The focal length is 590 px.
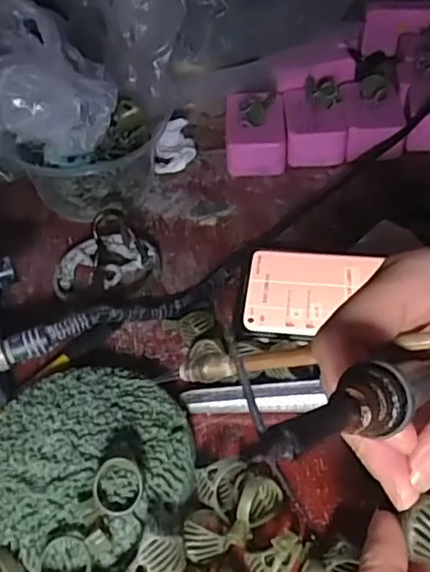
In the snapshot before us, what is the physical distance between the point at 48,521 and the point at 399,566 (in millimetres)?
150

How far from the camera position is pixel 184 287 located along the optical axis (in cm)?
39.1

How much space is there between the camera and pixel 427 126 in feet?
1.51

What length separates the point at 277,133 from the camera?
1.505 feet

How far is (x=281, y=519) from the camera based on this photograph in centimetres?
27.6

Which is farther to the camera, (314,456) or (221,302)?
(221,302)

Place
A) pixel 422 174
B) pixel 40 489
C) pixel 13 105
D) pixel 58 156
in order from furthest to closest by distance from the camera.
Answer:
pixel 422 174
pixel 58 156
pixel 13 105
pixel 40 489

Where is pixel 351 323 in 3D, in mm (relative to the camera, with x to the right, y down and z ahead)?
(50, 14, 214)

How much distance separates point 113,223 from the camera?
1.351ft

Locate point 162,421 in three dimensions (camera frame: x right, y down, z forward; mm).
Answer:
(-26, 67, 292)

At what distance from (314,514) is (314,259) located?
0.551ft

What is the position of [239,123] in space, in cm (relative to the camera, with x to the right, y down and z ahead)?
(2.0, -12.9, 47.3)

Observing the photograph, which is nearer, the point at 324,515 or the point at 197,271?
the point at 324,515

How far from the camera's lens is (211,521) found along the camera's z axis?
0.28m

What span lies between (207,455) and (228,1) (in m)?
0.34

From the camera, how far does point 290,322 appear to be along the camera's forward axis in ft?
1.14

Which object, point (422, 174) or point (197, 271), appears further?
point (422, 174)

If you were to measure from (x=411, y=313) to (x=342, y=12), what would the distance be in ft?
1.41

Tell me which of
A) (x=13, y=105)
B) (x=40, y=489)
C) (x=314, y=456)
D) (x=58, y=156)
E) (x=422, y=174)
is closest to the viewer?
(x=40, y=489)

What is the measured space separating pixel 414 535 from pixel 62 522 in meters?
0.15

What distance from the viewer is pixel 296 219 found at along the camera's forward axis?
429 millimetres

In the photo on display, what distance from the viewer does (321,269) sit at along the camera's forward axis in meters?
0.38
